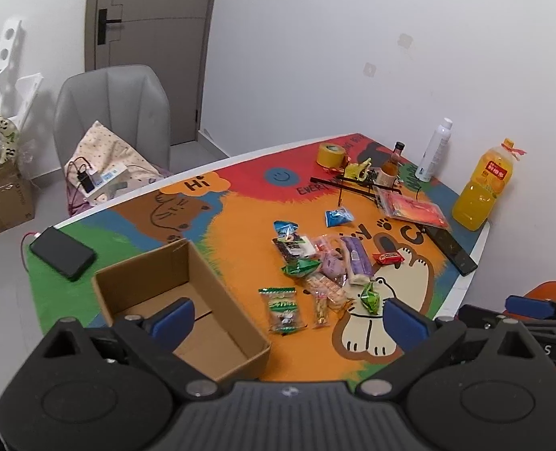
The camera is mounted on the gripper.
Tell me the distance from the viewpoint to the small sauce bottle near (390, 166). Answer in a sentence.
From the lens, the small sauce bottle near (390, 166) is about 80.1cm away.
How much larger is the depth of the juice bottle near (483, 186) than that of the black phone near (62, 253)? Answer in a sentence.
With the black phone near (62, 253) set to zero depth, the juice bottle near (483, 186) sits at 23.6cm.
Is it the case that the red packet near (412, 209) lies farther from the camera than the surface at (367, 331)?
Yes
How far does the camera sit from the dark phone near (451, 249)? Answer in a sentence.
The dark phone near (451, 249) appears at a camera distance of 67.3cm.
